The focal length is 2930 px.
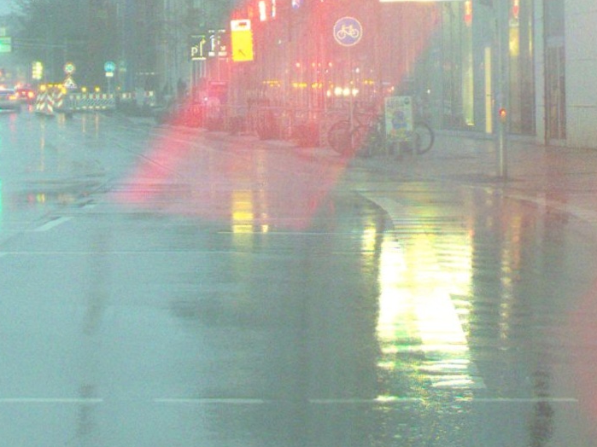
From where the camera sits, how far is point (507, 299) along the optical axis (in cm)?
5704

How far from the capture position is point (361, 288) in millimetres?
56978

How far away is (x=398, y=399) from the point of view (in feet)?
187

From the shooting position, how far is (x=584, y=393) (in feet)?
187
